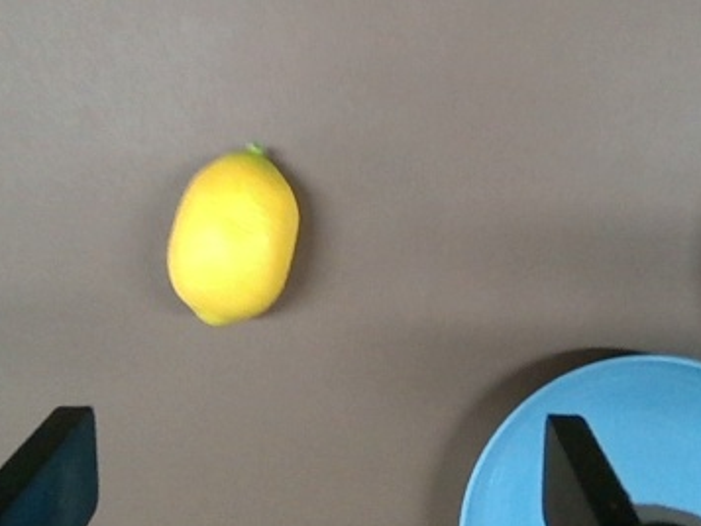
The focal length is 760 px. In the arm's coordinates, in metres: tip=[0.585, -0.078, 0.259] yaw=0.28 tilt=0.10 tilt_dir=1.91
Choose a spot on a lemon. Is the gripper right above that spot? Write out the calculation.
Lemon: at (234, 228)
Going straight down, the gripper lands at: (355, 282)
Offset right in the image ≈ -0.052 m
Offset up in the image ≈ 0.037 m
Image right, in the arm's axes = (cos(yaw), sin(yaw)) = (cos(0.28), sin(0.28)) = (0.961, 0.276)
Image up, in the arm's axes = (-sin(yaw), cos(yaw)) = (-0.276, 0.961)
Move = offset right × image right + offset up × image up = -0.052 × (0.961, 0.276) + 0.037 × (-0.276, 0.961) = (-0.060, 0.021) m
Goal = tip + move = (0.585, -0.078) + (-0.060, 0.021) = (0.525, -0.057) m
Distance to move = √((-0.060)² + 0.021²) = 0.064 m
Lined up (within 0.02 m)? 0.064 ≥ 0.02, so no
